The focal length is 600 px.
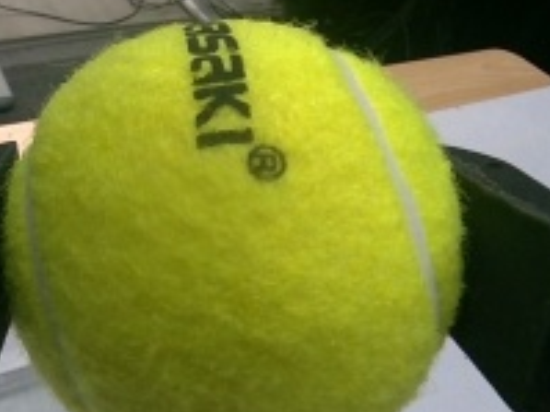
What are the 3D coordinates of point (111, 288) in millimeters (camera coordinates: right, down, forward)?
(-21, 11, 75)

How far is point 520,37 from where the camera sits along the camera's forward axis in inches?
56.89

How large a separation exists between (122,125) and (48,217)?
0.02 metres

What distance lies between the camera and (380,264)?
7.9 centimetres

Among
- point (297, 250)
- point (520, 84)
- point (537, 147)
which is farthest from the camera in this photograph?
point (520, 84)

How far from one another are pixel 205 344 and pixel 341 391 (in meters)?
0.02

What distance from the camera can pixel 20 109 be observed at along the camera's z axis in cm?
148.2

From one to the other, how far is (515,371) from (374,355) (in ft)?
0.08

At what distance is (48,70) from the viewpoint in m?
1.64

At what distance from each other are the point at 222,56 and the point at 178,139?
1.5cm

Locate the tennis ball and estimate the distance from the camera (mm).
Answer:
(233, 244), 74 mm

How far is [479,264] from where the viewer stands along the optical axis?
0.328ft

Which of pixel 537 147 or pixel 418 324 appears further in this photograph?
pixel 537 147

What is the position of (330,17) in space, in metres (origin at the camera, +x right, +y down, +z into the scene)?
(0.164, -0.589, 1.967)

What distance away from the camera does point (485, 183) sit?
0.328 ft

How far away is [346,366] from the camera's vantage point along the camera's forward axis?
0.255ft

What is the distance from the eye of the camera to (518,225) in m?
0.09

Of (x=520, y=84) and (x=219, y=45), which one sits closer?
(x=219, y=45)
